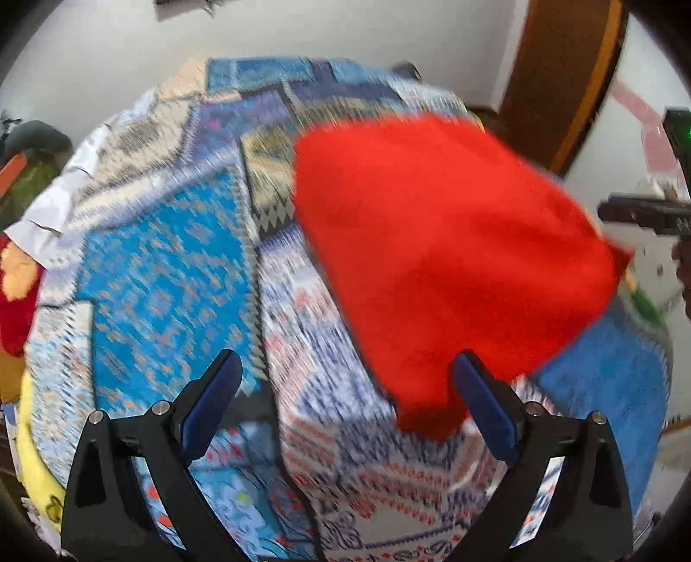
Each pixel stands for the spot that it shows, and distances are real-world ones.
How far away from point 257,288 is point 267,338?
54 mm

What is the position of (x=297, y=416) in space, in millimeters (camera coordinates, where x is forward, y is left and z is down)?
(161, 33, 94)

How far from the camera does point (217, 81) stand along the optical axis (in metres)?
0.440

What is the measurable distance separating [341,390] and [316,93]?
0.454 m

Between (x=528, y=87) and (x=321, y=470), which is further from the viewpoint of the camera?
(x=528, y=87)

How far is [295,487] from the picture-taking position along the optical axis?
12.9 cm

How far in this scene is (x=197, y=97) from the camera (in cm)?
42.1

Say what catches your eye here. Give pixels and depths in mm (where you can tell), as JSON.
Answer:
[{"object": "folded red garment", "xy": [450, 259]}, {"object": "brown door", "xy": [556, 74]}, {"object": "patchwork bedspread", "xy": [168, 276], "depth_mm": 259}]

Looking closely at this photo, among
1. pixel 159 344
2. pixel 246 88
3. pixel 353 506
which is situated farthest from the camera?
pixel 246 88

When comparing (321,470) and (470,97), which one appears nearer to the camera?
(321,470)

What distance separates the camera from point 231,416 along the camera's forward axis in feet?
0.568

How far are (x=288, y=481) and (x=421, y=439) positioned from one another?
9.0 centimetres

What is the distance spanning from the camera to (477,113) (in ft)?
5.606

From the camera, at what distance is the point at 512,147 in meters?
1.476

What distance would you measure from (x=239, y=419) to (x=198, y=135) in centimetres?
46.4

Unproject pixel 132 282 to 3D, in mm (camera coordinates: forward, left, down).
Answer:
(246, 260, 4)

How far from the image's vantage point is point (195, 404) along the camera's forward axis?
0.068 metres

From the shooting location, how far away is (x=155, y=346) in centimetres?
22.5
